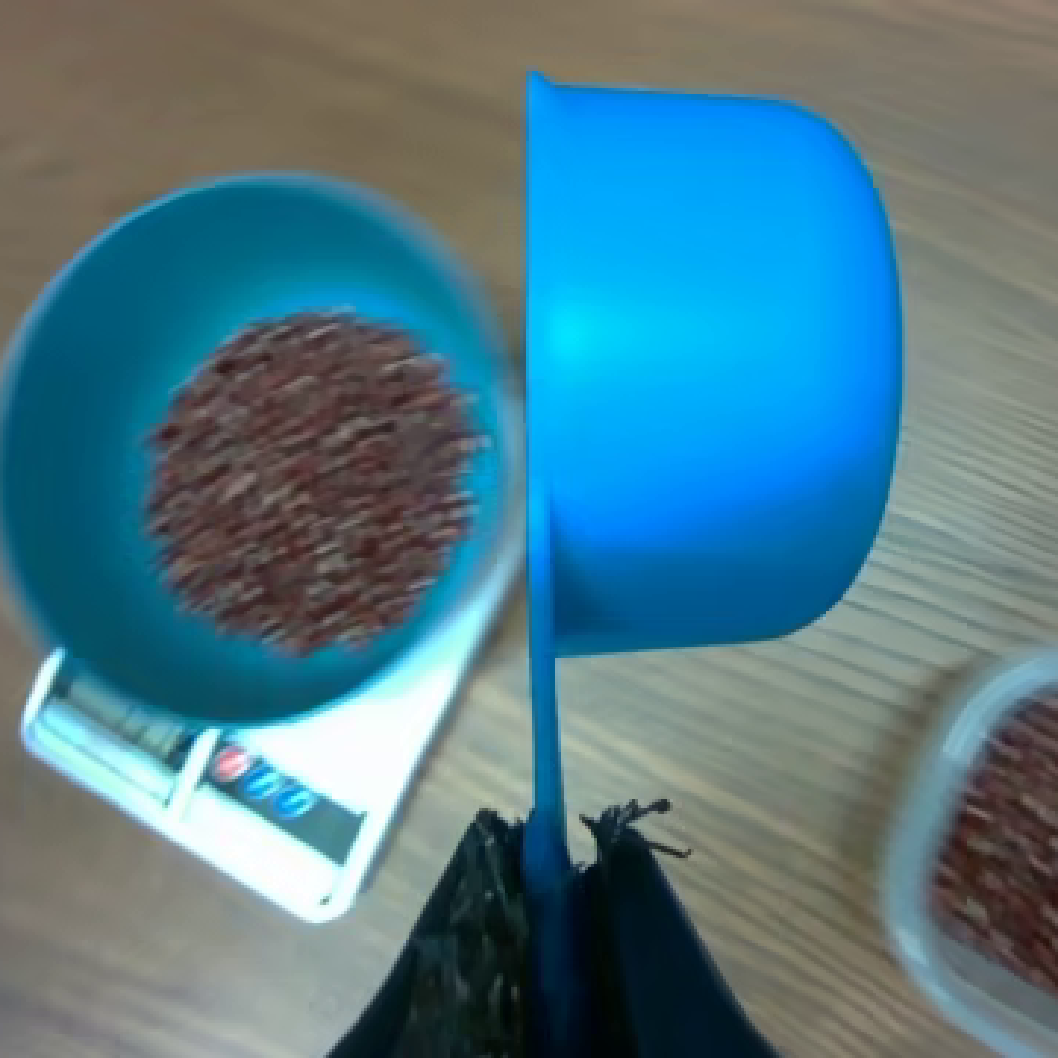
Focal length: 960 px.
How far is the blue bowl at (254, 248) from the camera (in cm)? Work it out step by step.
True span ≈ 16.3 cm
Opposite edges: (69, 265), (430, 627)
Span in pixels = √((430 - 69)² + (627 - 265)²) = 511 px
Distance from the camera = focal length · true span / span in pixels = 960 · 16.3 / 511 = 30.6 cm
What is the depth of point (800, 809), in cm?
34.5
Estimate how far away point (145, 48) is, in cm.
42.5
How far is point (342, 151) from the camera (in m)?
0.404
